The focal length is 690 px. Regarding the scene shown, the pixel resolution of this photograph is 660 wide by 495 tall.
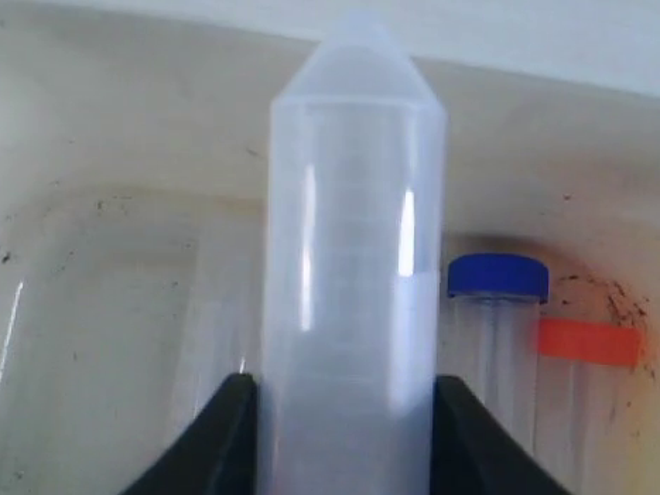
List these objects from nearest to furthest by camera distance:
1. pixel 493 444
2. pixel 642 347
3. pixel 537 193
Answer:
pixel 493 444 < pixel 537 193 < pixel 642 347

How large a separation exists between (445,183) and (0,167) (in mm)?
124

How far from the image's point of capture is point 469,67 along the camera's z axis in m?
0.121

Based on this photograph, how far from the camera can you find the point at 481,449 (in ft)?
0.288

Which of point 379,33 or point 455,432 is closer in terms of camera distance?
point 455,432

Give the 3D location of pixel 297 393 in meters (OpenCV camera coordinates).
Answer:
(-0.005, 0.021, 0.099)

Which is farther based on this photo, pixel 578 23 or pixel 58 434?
pixel 578 23

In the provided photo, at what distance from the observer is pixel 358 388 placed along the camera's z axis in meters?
0.098

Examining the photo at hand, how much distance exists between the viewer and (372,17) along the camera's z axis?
0.272 meters

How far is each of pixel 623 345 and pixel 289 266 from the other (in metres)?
0.168

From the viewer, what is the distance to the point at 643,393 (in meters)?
0.239

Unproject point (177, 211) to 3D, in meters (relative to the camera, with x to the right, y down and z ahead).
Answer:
(-0.055, -0.013, 0.252)

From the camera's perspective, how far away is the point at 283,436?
0.096 meters

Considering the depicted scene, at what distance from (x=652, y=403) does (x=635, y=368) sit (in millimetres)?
14

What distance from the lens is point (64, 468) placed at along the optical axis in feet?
0.802

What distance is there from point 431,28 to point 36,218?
16.2 centimetres

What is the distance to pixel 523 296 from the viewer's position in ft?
0.758

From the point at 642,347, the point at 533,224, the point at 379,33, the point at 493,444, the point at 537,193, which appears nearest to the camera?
the point at 493,444

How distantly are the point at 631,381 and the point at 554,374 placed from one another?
0.084ft

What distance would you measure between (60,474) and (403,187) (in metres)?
0.196

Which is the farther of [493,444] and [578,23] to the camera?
[578,23]

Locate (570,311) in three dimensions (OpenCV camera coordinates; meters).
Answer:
(0.090, 0.024, 0.259)

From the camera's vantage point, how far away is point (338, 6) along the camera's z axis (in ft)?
0.891
